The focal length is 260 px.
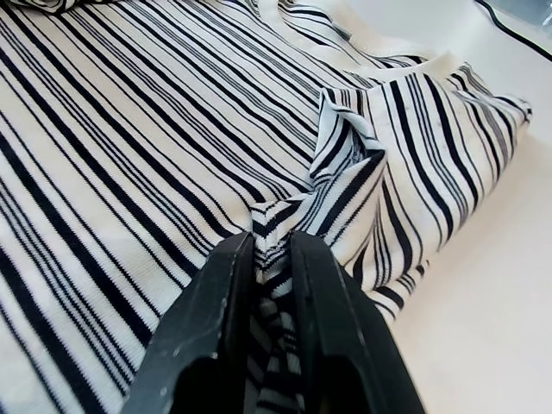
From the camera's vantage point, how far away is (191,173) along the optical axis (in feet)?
0.395

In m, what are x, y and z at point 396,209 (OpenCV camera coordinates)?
(0.052, -0.005, 0.113)

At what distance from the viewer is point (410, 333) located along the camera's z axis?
10.1 cm

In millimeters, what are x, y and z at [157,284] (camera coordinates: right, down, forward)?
(-41, 22, 92)

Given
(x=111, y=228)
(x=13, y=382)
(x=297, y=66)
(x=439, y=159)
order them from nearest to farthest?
(x=13, y=382), (x=111, y=228), (x=439, y=159), (x=297, y=66)

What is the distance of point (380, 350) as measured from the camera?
5.6 centimetres

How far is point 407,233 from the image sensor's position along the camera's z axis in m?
0.110

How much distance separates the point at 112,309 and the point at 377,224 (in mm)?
101

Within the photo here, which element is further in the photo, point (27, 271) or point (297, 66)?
point (297, 66)

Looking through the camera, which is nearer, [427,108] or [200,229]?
[200,229]

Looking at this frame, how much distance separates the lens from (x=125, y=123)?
129 millimetres

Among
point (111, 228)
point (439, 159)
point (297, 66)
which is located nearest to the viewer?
point (111, 228)

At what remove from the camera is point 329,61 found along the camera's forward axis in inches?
7.34

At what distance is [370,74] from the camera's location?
18.5 cm

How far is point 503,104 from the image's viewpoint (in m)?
0.154

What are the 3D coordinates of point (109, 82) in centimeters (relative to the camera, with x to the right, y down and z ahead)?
(-9.0, -7.6, 14.3)

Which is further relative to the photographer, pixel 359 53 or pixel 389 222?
pixel 359 53

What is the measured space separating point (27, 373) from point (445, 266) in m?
0.158

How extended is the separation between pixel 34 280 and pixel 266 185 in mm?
91

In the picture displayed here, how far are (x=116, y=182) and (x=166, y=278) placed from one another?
0.162 ft

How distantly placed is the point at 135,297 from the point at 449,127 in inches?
6.61

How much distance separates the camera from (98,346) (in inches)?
3.11

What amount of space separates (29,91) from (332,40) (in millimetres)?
196
